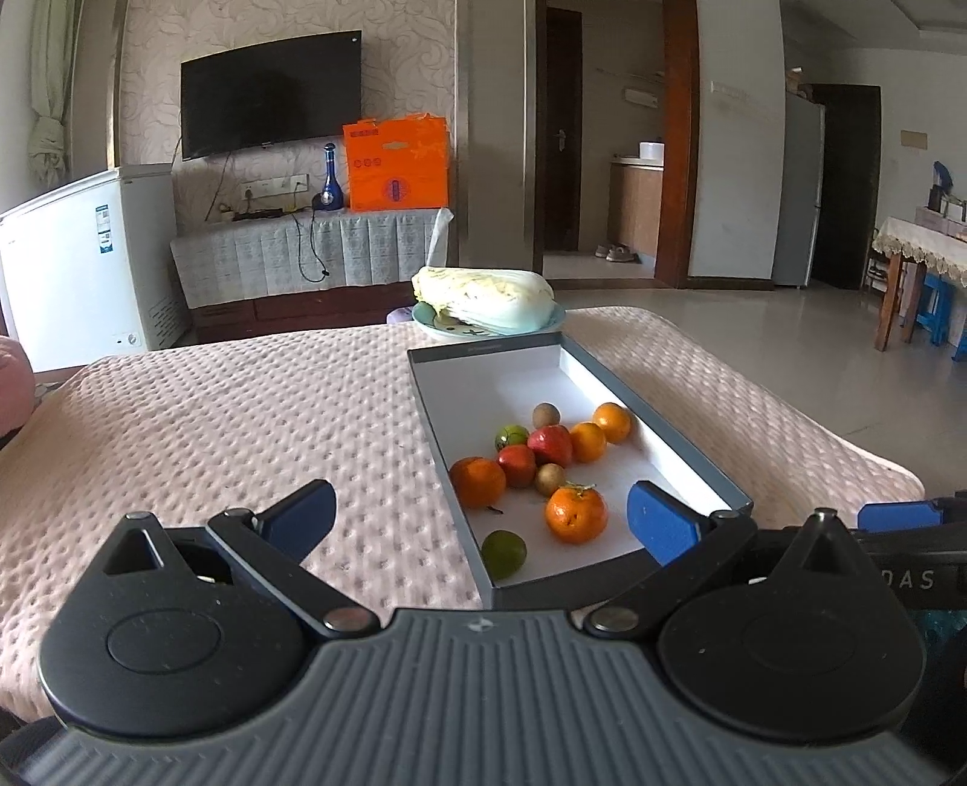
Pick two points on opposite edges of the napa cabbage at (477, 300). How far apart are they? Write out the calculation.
Actual span ~ 20.0 cm
Edges: (416, 298), (556, 303)
Span in pixels = sqrt((556 - 416)**2 + (303 - 298)**2) = 140 px
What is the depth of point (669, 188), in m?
2.466
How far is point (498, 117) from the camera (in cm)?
196.9
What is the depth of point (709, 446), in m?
0.371
